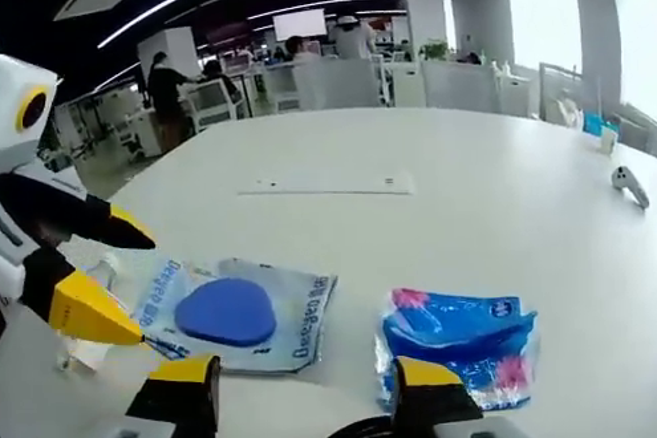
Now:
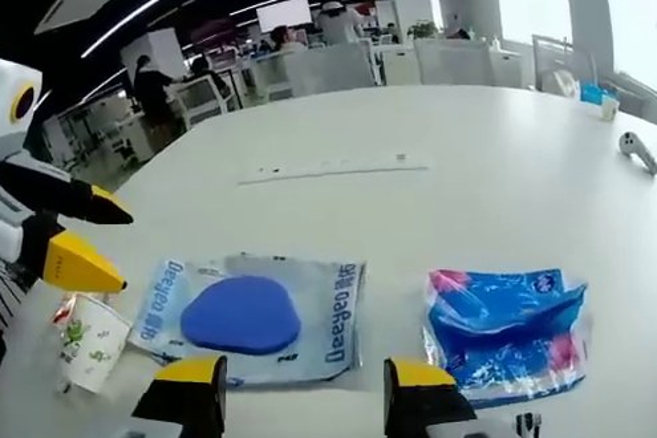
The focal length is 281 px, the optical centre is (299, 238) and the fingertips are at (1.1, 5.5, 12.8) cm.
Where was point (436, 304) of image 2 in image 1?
[390, 317]
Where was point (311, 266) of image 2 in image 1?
[291, 275]
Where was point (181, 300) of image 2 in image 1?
[176, 295]
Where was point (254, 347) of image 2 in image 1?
[235, 339]
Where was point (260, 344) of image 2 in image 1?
[240, 337]
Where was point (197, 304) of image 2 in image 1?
[190, 299]
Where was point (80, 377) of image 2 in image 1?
[79, 354]
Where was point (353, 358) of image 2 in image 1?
[315, 355]
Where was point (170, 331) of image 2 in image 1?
[165, 320]
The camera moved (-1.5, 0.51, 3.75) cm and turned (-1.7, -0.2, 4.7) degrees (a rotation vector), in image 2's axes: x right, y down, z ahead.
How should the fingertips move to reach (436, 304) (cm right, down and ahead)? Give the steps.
Match in image 1: (390, 317)
Lens distortion: too large to triangulate
Depth by eye ≈ 16.4 cm
Right of the camera ≈ 8.9 cm
Down from the camera ≈ 4.3 cm
Offset = (right, down, depth) − fingertips = (8.9, 4.3, 16.4) − (1.1, 5.5, 12.8) = (7.8, -1.2, 3.6) cm
Between the fingers? no
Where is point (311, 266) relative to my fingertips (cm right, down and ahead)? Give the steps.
Match in image 1: (291, 275)
Lens distortion: small
Without the rotation = (291, 275) rotated by (1.7, 0.2, -4.7) degrees = (295, 267)
Parallax in x = 295 − 311 = -16 px
Pixels from centre = 295 − 299 = -4 px
Depth = (focal length × move right − pixels from centre × move ahead) ÷ parallax = (281 × (-1.5) − (-4) × 3.75) ÷ (-16) = (-421.5 − (-15)) ÷ (-16) = -406.5 ÷ (-16) = 25.4 cm
Right of the camera = (x − centre x) × depth ÷ focal length = (311 − 299) × 25.4 ÷ 281 = 1.1 cm
Down from the camera = (y − centre y) × depth ÷ focal length = (266 − 238) × 25.4 ÷ 281 = 2.5 cm
Offset = (right, down, depth) − fingertips = (1.1, 2.5, 25.4) − (1.1, 5.5, 12.8) = (0.0, -3.0, 12.6) cm
Between the fingers? no
